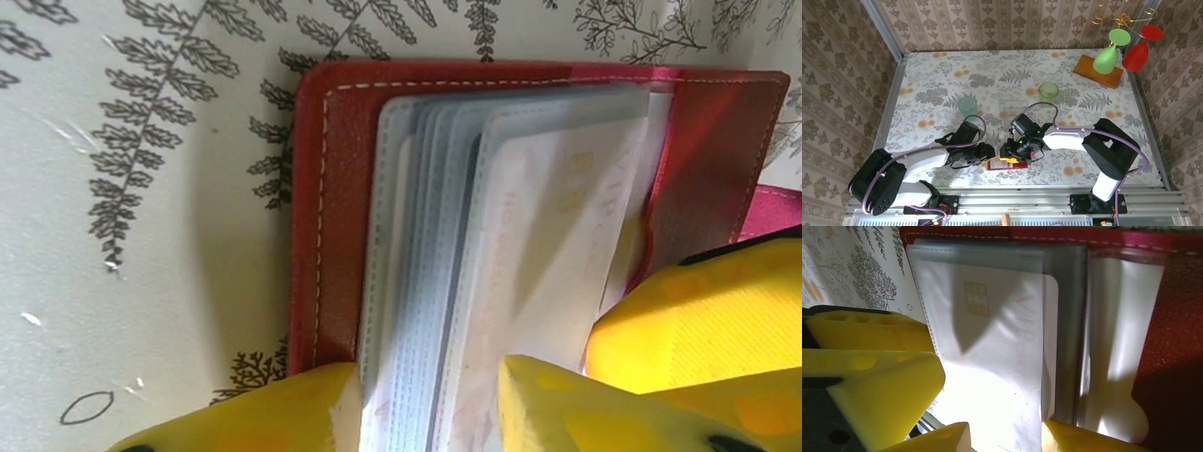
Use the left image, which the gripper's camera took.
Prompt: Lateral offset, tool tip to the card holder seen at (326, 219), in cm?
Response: Left by 1.6 cm.

